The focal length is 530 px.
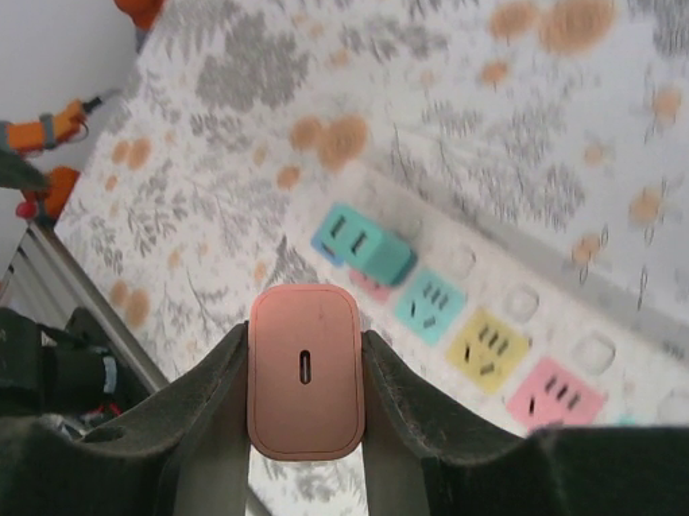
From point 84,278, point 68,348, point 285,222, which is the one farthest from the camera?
point 84,278

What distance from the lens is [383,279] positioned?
30.4 centimetres

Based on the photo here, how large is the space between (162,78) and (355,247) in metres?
0.420

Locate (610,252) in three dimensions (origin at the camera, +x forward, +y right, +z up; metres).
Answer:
(0.289, 0.141, 0.003)

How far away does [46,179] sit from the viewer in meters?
0.202

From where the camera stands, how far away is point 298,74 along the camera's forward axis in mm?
463

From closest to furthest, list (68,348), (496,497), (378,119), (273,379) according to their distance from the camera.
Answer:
(496,497)
(273,379)
(378,119)
(68,348)

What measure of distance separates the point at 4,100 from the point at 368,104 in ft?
1.584

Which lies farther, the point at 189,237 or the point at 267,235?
the point at 189,237

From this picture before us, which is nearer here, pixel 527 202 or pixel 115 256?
pixel 527 202

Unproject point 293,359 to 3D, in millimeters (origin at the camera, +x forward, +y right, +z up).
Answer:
(124, -12, -24)

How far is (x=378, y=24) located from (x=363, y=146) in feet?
0.339

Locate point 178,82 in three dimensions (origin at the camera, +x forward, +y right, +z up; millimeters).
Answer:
(571, -181, 191)

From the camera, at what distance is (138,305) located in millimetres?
516

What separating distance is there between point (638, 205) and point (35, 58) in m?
0.662

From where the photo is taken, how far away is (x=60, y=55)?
641 millimetres

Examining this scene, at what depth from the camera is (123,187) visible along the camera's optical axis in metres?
0.586

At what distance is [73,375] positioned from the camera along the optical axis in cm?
45.9

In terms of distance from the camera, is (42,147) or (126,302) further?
(42,147)

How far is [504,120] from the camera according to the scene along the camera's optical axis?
1.125 feet

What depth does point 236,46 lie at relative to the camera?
20.71 inches

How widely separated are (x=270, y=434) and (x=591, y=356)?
221 mm

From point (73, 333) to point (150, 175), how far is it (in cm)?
18.9
